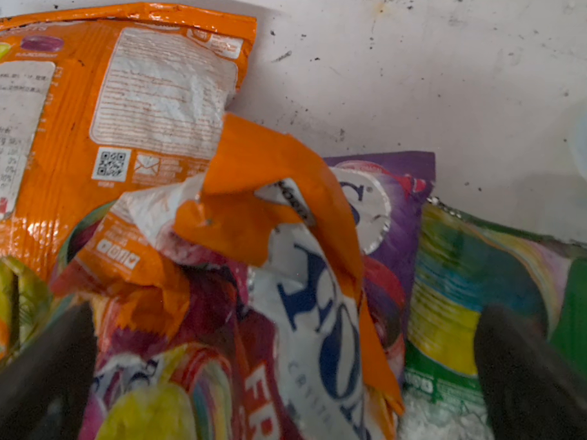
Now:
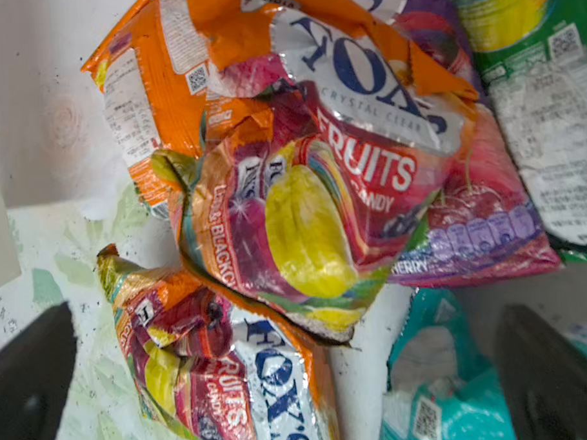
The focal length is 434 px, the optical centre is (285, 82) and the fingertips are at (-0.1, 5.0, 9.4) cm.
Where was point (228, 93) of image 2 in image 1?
[151, 241]
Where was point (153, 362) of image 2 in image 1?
out of view
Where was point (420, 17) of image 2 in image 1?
[383, 273]
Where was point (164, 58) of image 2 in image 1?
[86, 107]
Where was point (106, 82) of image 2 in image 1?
out of view
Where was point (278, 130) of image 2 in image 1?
[183, 330]
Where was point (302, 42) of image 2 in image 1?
[293, 272]
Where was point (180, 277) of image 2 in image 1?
out of view
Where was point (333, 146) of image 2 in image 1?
[240, 401]
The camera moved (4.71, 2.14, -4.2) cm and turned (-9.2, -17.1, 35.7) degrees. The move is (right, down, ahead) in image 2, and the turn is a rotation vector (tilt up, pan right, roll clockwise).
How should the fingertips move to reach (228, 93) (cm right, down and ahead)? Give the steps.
Match in image 1: (151, 241)
Lens distortion: small
Without the rotation = (151, 241) rotated by (9.2, 17.1, -35.7) degrees = (369, 174)
Shift in x = 369 − 228 = 141 px
Pixels from centre = 369 − 285 = 84 px
Depth = (focal length × move right − pixels from centre × move ahead) ÷ shift = (434 × 4.71 − 84 × (-4.2)) ÷ 141 = (2044.14 − (-352.8)) ÷ 141 = 2396.94 ÷ 141 = 17.0 cm
Right of the camera = (x − centre x) × depth ÷ focal length = (228 − 285) × 17.0 ÷ 434 = -2.2 cm
Down from the camera = (y − centre y) × depth ÷ focal length = (93 − 82) × 17.0 ÷ 434 = 0.4 cm
Offset = (right, down, depth) − fingertips = (-2.2, 0.4, 17.0) − (-0.1, 5.0, 9.4) = (-2.1, -4.6, 7.6) cm
Is that point where the fingertips would close? no
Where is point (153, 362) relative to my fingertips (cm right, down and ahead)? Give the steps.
Match in image 1: out of view, so can't triangulate
Estimated depth ≈ 24.3 cm
Right of the camera ≈ -7.3 cm
Down from the camera ≈ 14.6 cm
Offset = (right, down, depth) − fingertips = (-7.3, 14.6, 24.3) − (-0.1, 5.0, 9.4) = (-7.2, 9.6, 14.9) cm
Is that point where the fingertips would close? no
